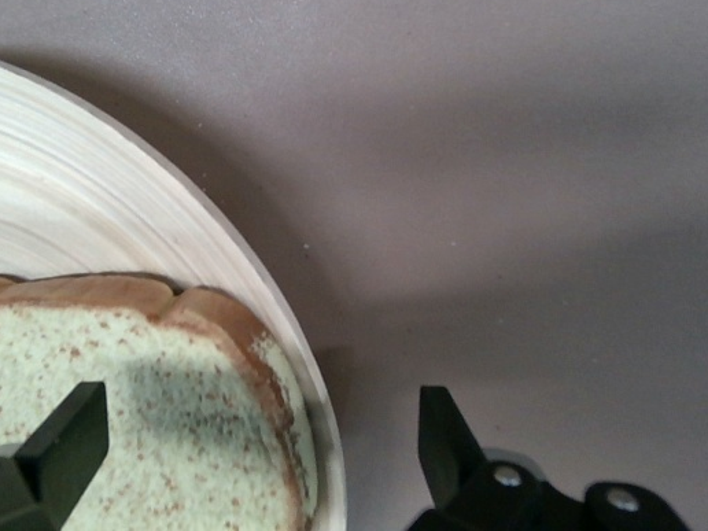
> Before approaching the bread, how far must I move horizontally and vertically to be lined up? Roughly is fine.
Left: 2 cm, down: 2 cm.
